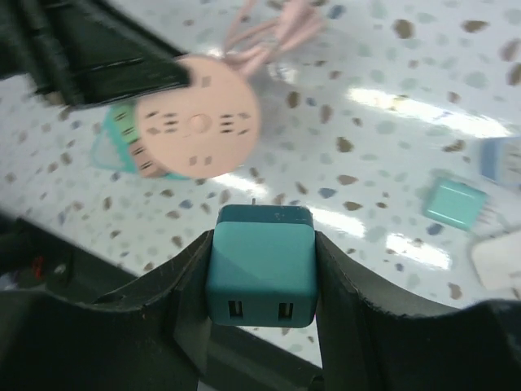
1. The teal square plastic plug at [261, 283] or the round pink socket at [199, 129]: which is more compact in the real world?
The teal square plastic plug.
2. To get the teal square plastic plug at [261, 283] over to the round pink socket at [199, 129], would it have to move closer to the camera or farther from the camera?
Farther.
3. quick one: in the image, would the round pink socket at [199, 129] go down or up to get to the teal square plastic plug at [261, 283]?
Down.
